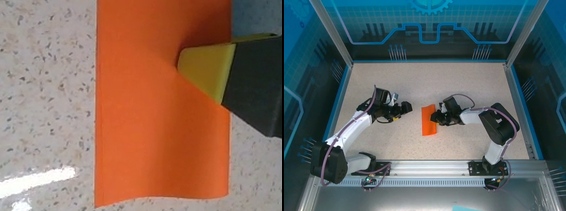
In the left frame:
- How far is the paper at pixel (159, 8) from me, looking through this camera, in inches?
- Approx. 9.7 inches.
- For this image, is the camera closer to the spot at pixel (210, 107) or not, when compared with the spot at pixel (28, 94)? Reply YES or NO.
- NO.
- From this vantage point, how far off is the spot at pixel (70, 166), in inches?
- Approx. 9.5 inches.
